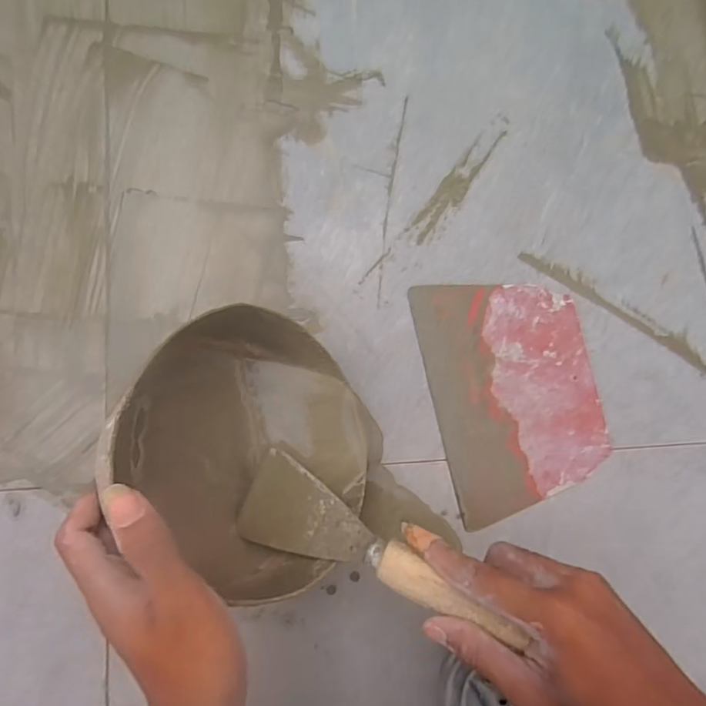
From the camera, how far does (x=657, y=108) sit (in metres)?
0.49

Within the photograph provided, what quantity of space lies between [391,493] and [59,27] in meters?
0.51

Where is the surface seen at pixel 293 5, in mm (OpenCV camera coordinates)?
(-56, -329, 475)

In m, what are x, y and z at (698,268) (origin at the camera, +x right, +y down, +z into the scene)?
(0.327, -0.080, 0.474)

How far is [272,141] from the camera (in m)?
0.46

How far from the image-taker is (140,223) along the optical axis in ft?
1.44

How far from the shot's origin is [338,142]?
0.46m

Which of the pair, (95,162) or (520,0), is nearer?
(95,162)

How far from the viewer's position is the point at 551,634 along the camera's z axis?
25.4 centimetres

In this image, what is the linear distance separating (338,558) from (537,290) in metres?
0.29

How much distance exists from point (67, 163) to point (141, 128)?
0.07 m

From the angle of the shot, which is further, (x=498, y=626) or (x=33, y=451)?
(x=33, y=451)

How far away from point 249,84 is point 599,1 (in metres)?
0.36

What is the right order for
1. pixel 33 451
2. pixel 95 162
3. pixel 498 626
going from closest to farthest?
1. pixel 498 626
2. pixel 33 451
3. pixel 95 162

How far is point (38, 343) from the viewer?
1.370 feet

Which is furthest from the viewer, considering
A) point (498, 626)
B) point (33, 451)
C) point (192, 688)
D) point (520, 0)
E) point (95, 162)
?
point (520, 0)

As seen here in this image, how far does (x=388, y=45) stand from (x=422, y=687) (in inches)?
22.44

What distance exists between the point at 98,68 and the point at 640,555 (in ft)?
2.14

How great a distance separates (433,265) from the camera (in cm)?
45.5

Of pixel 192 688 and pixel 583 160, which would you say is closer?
pixel 192 688

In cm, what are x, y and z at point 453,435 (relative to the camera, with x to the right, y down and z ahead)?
(8.8, 7.2, 43.7)

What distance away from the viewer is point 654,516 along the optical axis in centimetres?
44.3

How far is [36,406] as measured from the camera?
1.337ft
